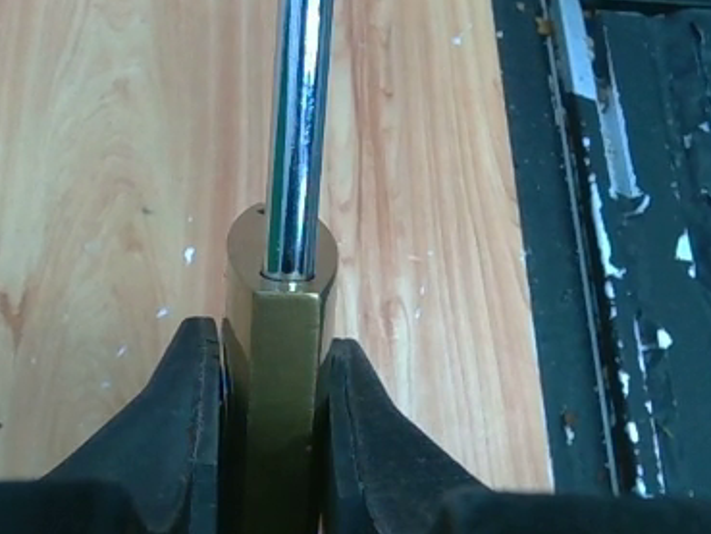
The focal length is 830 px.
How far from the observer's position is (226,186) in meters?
0.340

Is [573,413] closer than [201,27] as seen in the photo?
Yes

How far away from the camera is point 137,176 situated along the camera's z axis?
0.336 m

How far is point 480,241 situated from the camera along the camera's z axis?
34.9 cm

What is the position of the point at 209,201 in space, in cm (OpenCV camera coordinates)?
(-6.0, -2.7, 33.6)

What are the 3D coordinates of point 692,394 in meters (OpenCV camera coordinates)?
(0.130, 0.049, 0.336)

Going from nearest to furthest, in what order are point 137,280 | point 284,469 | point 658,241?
point 284,469, point 137,280, point 658,241

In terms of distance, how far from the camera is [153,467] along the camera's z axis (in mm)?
82

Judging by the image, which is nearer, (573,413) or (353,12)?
(573,413)

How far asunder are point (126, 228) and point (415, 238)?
11.7 cm

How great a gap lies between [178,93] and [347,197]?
0.087 m

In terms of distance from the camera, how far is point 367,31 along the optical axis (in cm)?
38.5

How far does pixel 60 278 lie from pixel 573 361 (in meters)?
0.205

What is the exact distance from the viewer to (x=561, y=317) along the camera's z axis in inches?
13.78

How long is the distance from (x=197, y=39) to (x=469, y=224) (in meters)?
0.146

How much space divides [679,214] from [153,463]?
1.083ft

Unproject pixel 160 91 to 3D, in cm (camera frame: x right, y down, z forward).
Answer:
(-8.5, -7.6, 35.4)

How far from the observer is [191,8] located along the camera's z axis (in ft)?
1.228

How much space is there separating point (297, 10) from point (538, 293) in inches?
10.49

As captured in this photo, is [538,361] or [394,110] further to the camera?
[394,110]

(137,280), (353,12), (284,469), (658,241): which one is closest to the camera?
(284,469)

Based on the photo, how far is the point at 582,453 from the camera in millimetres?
326

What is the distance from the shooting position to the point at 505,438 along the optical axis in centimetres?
31.7
